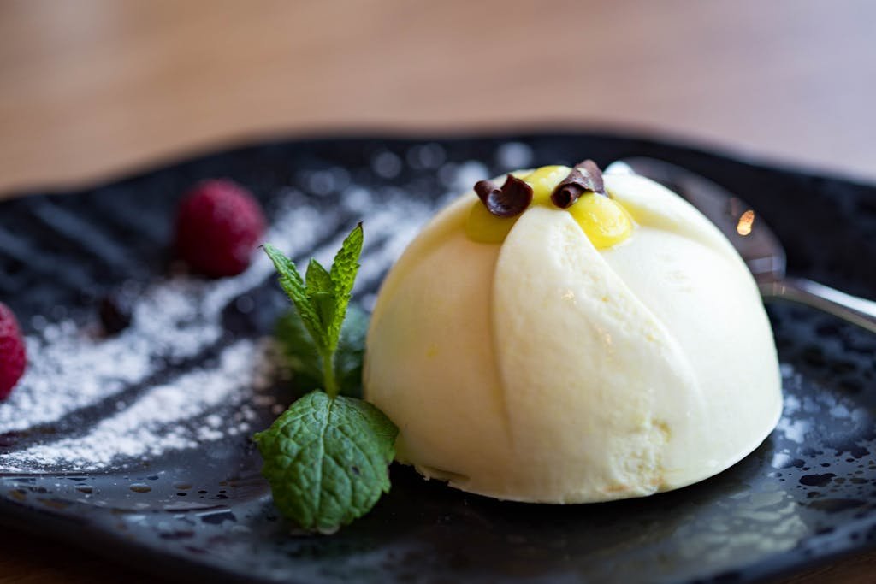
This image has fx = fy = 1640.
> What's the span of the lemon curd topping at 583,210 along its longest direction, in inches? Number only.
1.1
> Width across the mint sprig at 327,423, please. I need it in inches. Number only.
0.9
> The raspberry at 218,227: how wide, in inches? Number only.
0.8
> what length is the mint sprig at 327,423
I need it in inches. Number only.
1.9
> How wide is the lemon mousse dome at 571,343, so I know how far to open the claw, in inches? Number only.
2.7
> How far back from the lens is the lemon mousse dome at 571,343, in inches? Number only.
10.8
